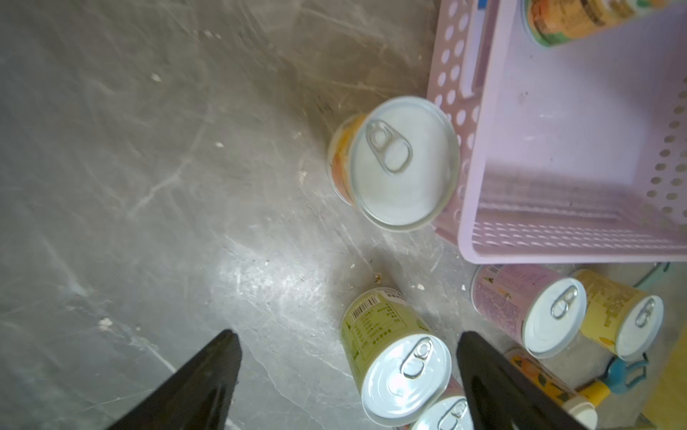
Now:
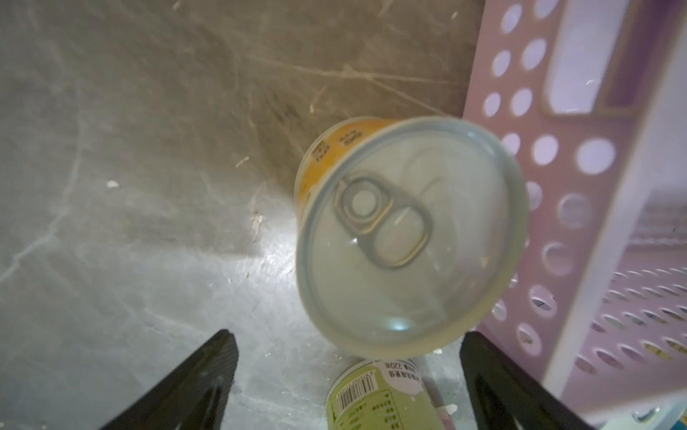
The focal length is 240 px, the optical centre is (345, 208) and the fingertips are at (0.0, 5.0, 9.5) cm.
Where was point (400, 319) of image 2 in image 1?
[397, 206]
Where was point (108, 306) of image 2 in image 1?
[201, 229]
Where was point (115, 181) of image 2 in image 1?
[222, 143]
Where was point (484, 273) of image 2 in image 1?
[441, 181]
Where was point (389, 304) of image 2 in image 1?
[391, 195]
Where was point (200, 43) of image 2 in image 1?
[281, 65]
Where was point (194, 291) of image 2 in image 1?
[258, 224]
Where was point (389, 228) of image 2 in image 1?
[391, 151]
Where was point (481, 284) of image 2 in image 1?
[439, 188]
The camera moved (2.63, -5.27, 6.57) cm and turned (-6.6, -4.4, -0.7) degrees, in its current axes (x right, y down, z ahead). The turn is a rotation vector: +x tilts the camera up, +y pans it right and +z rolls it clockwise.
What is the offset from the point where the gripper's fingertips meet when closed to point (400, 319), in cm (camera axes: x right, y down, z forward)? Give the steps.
In image 1: (397, 206)
Lens distortion: small
With the camera's turn undone = (397, 206) rotated by (6.6, 4.4, 0.7) degrees = (417, 179)
Disparity in y = 179 - 319 = -140 px
Pixels from centre = 179 - 208 = -29 px
Depth = (focal length * move down - pixels from centre * move ahead) / disparity = (240 * (-5.27) - (-29) * 6.57) / (-140) = (-1264.8 - (-190.53)) / (-140) = -1074.27 / (-140) = 7.7 cm
Right of the camera ≈ 1.8 cm
Down from the camera ≈ 3.3 cm
Offset = (right, down, depth) - fingertips = (1.8, 3.3, 7.7) - (0.0, 5.0, 9.5) = (1.8, -1.7, -1.8) cm
Would the fingertips close on that exact spot? no
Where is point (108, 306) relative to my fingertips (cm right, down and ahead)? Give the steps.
In image 1: (201, 229)
Lens distortion: small
With the camera's turn undone = (201, 229) rotated by (6.6, 4.4, 0.7) degrees = (225, 199)
Disparity in x = 225 - 108 = 117 px
Pixels from centre = 225 - 345 = -120 px
Depth = (focal length * move right - pixels from centre * move ahead) / disparity = (240 * 2.63 - (-120) * 6.57) / 117 = (631.2 - (-788.4)) / 117 = 1419.6 / 117 = 12.1 cm
Right of the camera ≈ -12.0 cm
Down from the camera ≈ 4.6 cm
Offset = (right, down, depth) - fingertips = (-12.0, 4.6, 12.1) - (0.0, 5.0, 9.5) = (-12.0, -0.4, 2.6) cm
Would the fingertips close on that exact spot? no
